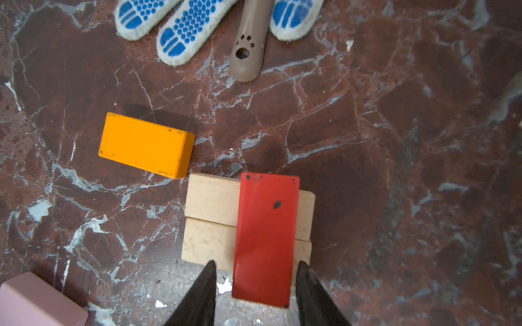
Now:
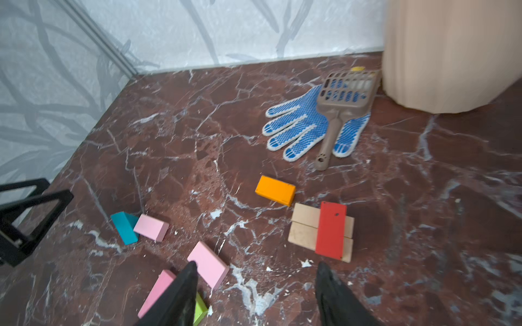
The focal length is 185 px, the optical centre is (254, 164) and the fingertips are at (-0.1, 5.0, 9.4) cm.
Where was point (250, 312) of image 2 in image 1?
out of view
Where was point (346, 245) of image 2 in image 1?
[299, 261]
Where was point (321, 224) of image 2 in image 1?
[244, 230]
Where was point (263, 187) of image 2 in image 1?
[114, 146]
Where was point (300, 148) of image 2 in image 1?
[195, 26]
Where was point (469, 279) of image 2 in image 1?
[511, 277]
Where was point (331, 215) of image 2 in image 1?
[265, 209]
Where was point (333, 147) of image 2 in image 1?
[273, 13]
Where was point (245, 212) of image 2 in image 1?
[99, 199]
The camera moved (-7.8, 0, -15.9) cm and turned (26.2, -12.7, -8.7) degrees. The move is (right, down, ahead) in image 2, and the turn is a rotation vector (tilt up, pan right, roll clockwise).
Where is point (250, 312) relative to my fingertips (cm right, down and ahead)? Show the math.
Same point in image 1: out of view, so can't triangulate
Depth by eye: about 23.4 cm
Right of the camera: about -0.5 cm
Down from the camera: about 17.6 cm
From the fingertips = (right, down, depth) - fingertips = (-0.5, 17.6, 23.4) - (-0.1, 5.0, 9.4) = (-0.4, 12.6, 14.0) cm
Would the fingertips close on that exact spot? no
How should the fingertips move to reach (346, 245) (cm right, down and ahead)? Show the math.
Same point in image 1: (299, 261)
Lens distortion: small
With the camera's turn undone = (299, 261) rotated by (-26.2, 12.7, 8.7) degrees = (351, 457)
Parallax in y = 457 - 245 = 212 px
Pixels from centre = 457 - 164 = 293 px
Depth = (focal length * move down - pixels from centre * move ahead) / parallax = (185 * 0 - 293 * (-15.9)) / 212 = (0 - (-4658.7)) / 212 = 4658.7 / 212 = 22.0 cm
Right of the camera: about 11.0 cm
Down from the camera: about 9.1 cm
From the fingertips = (right, down, depth) - fingertips = (11.0, 9.1, 22.0) - (-0.1, 5.0, 9.4) = (11.1, 4.1, 12.6) cm
Would the fingertips close on that exact spot? no
